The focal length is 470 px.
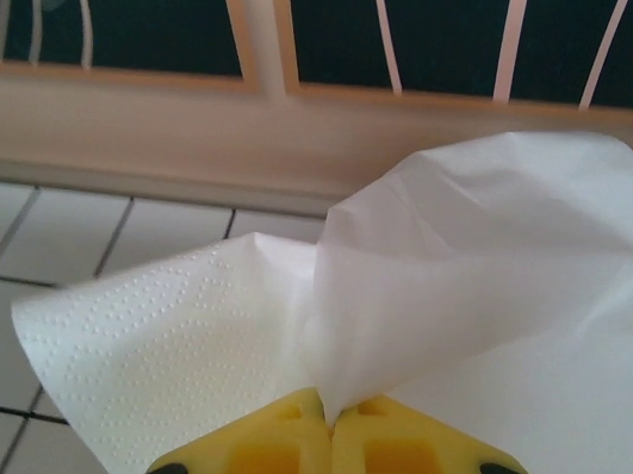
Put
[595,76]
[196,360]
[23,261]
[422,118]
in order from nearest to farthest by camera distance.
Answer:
[196,360], [595,76], [422,118], [23,261]

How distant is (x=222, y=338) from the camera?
0.130 m

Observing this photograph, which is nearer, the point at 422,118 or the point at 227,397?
the point at 227,397

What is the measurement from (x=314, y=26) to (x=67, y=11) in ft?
0.584

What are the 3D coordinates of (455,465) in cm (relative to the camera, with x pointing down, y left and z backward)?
(3.1, -1.9, -6.2)

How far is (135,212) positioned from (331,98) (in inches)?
8.32

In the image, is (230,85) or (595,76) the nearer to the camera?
(595,76)

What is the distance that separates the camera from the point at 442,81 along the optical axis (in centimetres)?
32.4

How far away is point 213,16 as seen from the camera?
1.034 ft

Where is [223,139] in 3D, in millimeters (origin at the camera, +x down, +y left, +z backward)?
(-85, 81, -412)

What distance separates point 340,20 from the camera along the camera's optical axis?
0.301 m

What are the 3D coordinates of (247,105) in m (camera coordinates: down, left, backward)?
(-0.104, 0.055, -0.375)

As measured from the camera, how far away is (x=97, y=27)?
0.340 meters

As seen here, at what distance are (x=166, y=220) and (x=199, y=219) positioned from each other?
0.100ft

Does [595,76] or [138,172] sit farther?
[138,172]

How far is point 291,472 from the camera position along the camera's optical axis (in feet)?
0.229

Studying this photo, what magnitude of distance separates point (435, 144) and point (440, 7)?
113 mm

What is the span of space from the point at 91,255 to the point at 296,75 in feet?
0.771

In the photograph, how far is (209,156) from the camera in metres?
0.434

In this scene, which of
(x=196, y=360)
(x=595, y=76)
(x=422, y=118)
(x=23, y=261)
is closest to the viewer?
(x=196, y=360)

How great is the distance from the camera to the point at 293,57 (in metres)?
0.331

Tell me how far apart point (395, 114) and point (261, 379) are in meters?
0.271

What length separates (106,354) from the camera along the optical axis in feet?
0.401
